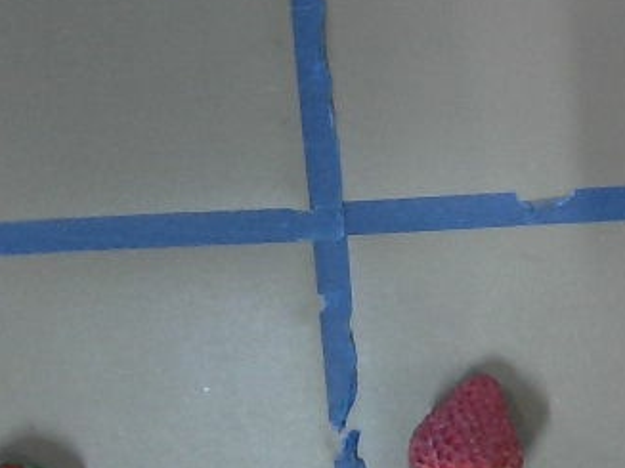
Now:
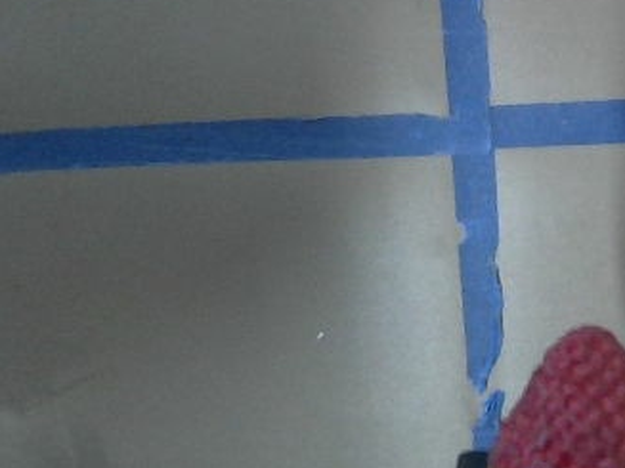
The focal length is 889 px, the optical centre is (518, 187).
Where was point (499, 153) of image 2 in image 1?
[351, 239]
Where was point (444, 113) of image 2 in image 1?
[305, 208]
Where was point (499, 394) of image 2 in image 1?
[355, 432]
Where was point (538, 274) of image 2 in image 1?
[384, 334]
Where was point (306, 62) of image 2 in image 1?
[193, 167]
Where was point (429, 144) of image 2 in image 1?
[293, 232]
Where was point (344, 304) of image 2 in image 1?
[227, 363]
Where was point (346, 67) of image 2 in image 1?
[226, 172]
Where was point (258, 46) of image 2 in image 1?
[154, 155]
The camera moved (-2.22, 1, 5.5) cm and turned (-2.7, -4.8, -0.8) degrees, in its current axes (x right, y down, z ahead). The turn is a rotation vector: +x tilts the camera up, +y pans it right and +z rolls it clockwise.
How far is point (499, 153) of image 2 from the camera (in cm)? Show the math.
Same point in image 1: (351, 239)
Lens distortion: small
With the camera's turn undone = (351, 239) rotated by (2.7, 4.8, 0.8) degrees = (427, 195)
Disparity in x = 427 - 499 = -72 px
Pixels from centre = 427 - 518 = -91 px
Depth = (focal length * move right - pixels from centre * move ahead) / disparity = (889 * (-2.22) - (-91) * 5.5) / (-72) = (-1973.58 - (-500.5)) / (-72) = -1473.08 / (-72) = 20.5 cm
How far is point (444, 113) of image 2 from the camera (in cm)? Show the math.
Same point in image 1: (305, 208)
Lens distortion: small
With the camera's turn undone = (305, 208) rotated by (2.7, 4.8, 0.8) degrees = (382, 164)
Disparity in x = 382 - 444 = -62 px
Pixels from centre = 382 - 518 = -136 px
Depth = (focal length * move right - pixels from centre * move ahead) / disparity = (889 * (-2.22) - (-136) * 5.5) / (-62) = (-1973.58 - (-748)) / (-62) = -1225.58 / (-62) = 19.8 cm
